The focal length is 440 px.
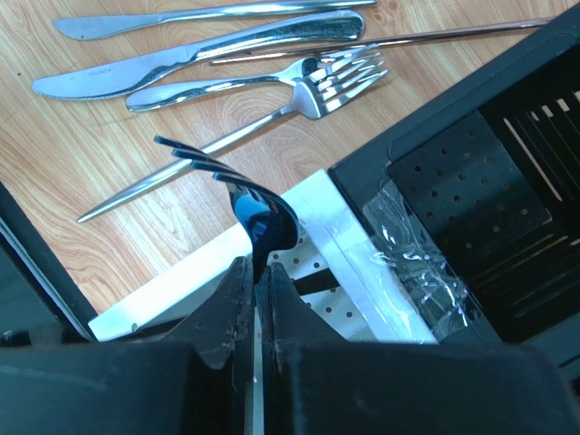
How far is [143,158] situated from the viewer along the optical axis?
0.964ft

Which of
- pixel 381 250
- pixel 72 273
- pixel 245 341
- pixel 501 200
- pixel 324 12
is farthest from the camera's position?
pixel 72 273

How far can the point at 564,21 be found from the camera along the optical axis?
148 millimetres

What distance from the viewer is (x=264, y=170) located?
288 mm

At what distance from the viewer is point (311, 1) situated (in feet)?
0.912

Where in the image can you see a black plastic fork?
[258, 210]

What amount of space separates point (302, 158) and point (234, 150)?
0.147ft

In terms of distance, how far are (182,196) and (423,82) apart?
0.170m

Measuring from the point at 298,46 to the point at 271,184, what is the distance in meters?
0.090

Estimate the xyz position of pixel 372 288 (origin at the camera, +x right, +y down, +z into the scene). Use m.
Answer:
(0.028, 0.025, 0.155)

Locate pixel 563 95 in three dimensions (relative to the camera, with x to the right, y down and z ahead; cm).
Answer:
(10.4, -4.6, 17.3)

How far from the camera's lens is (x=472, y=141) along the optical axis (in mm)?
254

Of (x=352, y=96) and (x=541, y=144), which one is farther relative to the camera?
(x=352, y=96)

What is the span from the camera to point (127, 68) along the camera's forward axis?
29.0 centimetres

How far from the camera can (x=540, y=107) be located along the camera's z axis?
0.635ft

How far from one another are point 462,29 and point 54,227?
11.70 inches

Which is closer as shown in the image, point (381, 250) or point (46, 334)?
point (381, 250)

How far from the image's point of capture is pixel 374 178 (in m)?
0.154
